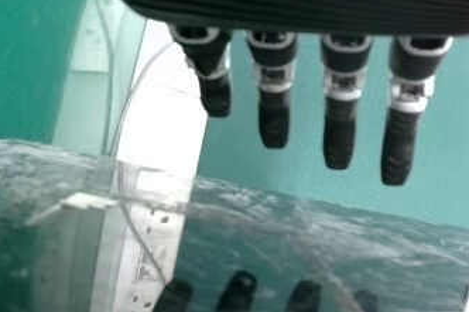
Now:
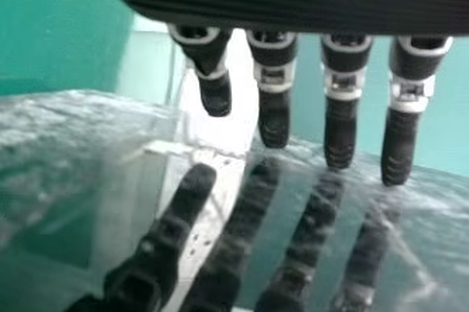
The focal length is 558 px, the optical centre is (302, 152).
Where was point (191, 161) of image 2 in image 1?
[113, 217]
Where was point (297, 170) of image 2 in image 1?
[234, 221]
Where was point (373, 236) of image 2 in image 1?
[320, 296]
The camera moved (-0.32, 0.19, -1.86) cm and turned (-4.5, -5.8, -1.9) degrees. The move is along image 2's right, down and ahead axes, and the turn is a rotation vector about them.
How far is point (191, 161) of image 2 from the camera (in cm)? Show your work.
In image 1: (113, 217)
Lens distortion: too large to triangulate
Estimated depth ≈ 19.2 cm
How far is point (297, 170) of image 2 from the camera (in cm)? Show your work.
In image 1: (234, 221)
Lens distortion: small
Corrected for the turn = (234, 221) rotated by (4.5, 5.8, 1.9) degrees = (290, 175)
Disparity in x = 290 − 297 = -7 px, too small to triangulate
Estimated depth ≈ 23.4 cm
